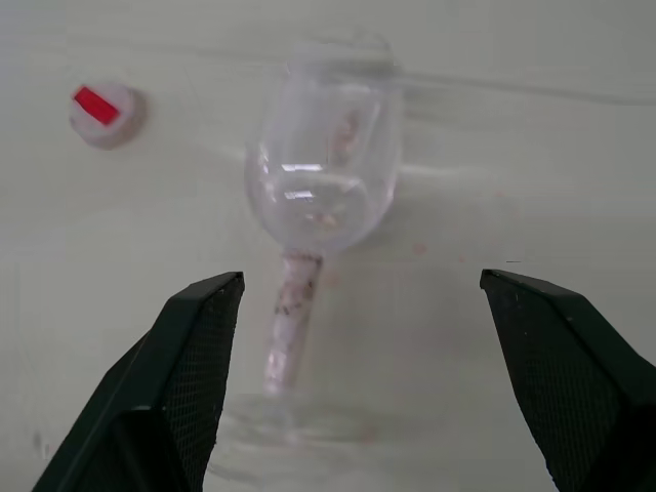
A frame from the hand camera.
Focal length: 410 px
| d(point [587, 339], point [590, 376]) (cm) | 0.6 |
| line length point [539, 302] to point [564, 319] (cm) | 0.7 |
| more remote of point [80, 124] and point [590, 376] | point [80, 124] |
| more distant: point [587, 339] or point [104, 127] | point [104, 127] |
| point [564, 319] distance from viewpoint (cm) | 7.0 |
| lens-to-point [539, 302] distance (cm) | 7.6 |
